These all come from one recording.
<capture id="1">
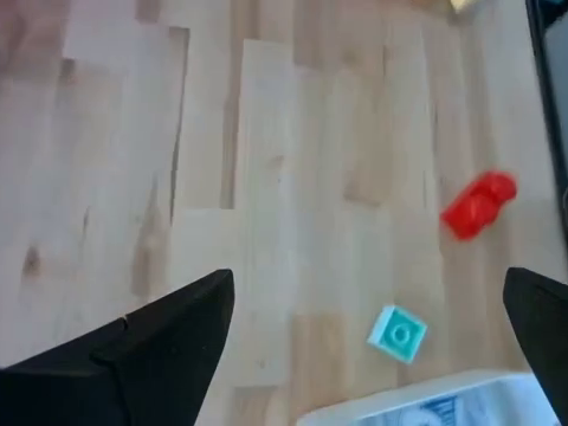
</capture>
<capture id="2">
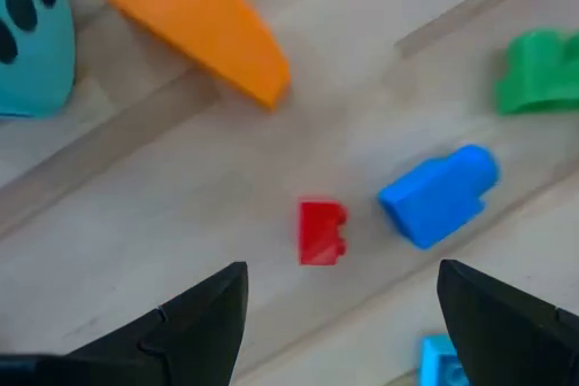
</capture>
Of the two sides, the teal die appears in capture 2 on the left.
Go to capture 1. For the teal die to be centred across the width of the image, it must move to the left.
